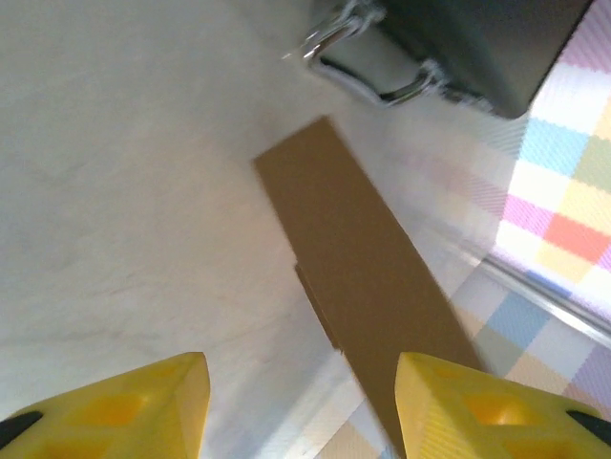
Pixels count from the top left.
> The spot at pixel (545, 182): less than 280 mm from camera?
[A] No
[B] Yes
[A] No
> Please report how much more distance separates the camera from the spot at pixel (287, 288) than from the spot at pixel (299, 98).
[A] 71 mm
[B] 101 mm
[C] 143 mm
[B] 101 mm
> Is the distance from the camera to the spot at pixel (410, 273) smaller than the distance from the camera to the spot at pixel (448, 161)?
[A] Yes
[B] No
[A] Yes
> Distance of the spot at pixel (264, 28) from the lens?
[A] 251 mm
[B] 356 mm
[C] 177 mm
[C] 177 mm
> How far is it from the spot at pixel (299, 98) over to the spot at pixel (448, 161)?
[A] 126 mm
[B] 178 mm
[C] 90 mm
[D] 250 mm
[D] 250 mm
